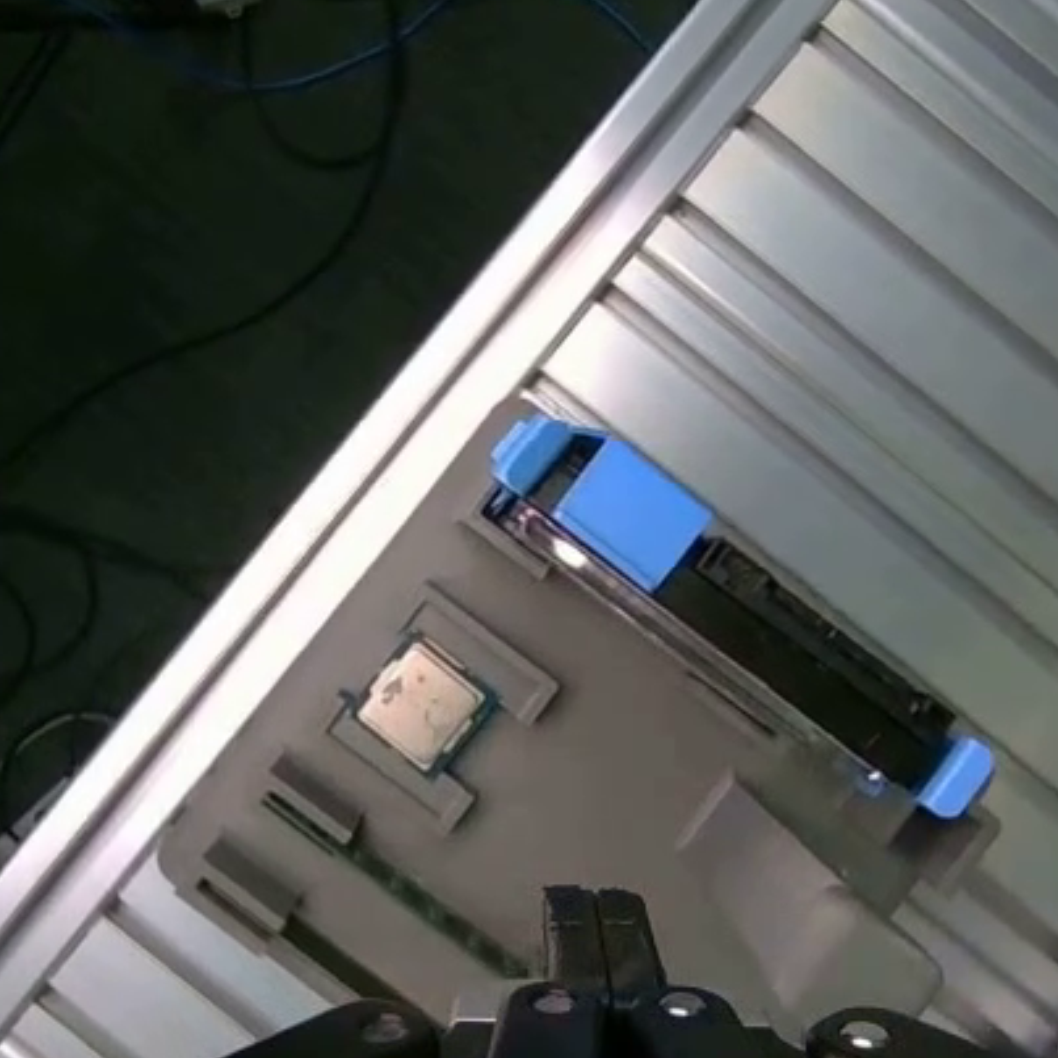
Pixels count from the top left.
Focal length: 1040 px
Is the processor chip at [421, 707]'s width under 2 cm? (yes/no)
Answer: No.
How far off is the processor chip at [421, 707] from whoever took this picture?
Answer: Approximately 345 mm.
